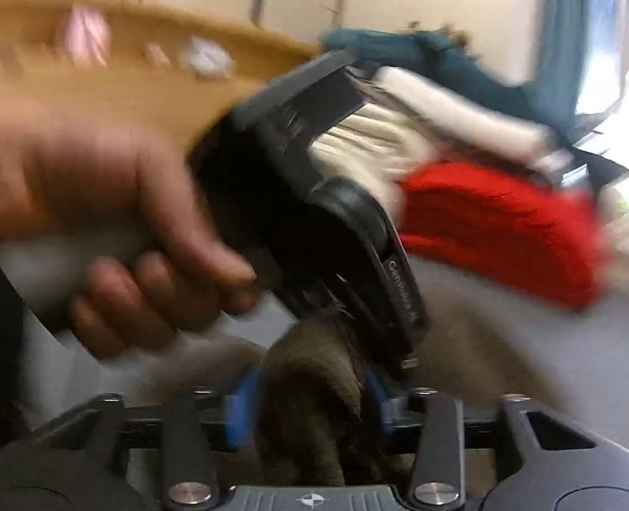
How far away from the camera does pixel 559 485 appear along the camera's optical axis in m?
0.053

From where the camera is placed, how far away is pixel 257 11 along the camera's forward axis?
173.9 centimetres

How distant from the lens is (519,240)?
96.2cm

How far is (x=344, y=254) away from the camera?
6.96 inches

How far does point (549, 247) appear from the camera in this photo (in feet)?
2.981

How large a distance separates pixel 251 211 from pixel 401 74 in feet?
4.299

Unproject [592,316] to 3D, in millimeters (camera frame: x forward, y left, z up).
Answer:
(949, -752, -154)

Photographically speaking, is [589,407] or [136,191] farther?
[589,407]

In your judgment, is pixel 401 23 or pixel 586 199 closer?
pixel 586 199

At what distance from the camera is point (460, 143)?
1.154 m

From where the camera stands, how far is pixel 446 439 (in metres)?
0.074

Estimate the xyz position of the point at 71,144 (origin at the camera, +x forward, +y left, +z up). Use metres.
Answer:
(0.146, 0.099, 0.046)

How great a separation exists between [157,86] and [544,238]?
1.195 metres

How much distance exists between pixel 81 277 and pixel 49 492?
0.423 feet

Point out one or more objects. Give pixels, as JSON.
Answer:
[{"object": "pants", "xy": [311, 402]}]

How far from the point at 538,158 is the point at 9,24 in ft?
5.934

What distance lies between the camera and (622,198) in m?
1.324

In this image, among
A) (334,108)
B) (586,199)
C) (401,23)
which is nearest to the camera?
(334,108)
